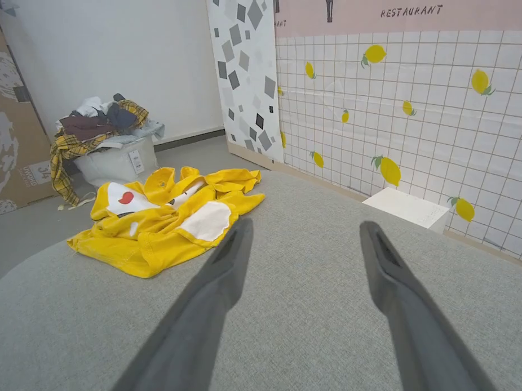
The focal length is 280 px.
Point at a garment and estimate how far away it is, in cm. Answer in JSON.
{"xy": [164, 218], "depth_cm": 36.9}
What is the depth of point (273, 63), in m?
1.19
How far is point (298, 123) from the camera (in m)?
1.21
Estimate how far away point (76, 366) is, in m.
0.24
